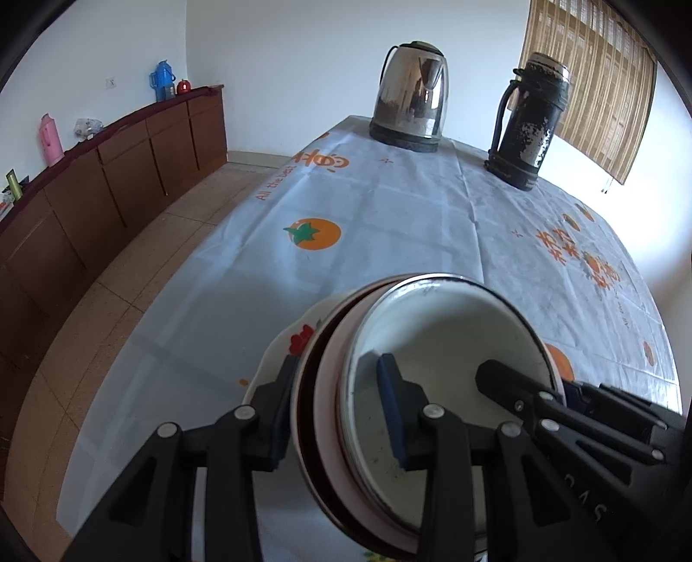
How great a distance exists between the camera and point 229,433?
65 millimetres

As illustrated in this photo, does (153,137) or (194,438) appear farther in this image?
(153,137)

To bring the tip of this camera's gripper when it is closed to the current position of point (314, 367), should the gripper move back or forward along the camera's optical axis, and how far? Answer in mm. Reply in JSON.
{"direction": "back", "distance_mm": 46}

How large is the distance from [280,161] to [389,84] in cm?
188.0

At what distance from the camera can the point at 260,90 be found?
60.59 inches

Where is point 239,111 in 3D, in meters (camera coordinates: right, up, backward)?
(-0.830, 1.547, -1.714)

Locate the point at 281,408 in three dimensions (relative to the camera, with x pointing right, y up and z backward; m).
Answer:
(-0.018, -0.036, -0.079)

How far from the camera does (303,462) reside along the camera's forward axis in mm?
65

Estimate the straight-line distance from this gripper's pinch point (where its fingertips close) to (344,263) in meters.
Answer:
0.13

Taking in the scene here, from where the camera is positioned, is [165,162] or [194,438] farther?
[165,162]

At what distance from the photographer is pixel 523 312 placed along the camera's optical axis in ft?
0.75

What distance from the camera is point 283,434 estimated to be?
75 mm

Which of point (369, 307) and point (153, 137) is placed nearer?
point (369, 307)

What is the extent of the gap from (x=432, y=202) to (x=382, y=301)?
0.963 feet

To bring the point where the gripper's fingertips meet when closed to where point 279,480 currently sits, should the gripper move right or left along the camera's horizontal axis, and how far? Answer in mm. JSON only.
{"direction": "left", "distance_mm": 35}

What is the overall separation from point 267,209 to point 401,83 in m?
0.39

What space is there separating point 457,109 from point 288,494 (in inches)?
76.32

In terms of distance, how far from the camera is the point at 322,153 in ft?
1.33

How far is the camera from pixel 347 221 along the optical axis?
0.29 m

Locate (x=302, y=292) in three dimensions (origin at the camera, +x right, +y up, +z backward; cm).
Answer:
(-2.9, 0.2, -21.8)

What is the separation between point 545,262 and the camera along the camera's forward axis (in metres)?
0.29

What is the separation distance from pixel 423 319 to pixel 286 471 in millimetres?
118

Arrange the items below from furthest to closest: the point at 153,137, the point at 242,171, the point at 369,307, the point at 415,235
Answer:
the point at 242,171
the point at 153,137
the point at 415,235
the point at 369,307

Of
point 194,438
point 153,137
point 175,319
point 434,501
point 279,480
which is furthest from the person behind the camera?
point 153,137

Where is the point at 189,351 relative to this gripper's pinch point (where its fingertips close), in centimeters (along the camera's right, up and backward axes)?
(-11.2, -0.7, -4.3)

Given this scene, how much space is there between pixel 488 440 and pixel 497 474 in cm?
1.4

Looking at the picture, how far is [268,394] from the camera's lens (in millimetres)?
84
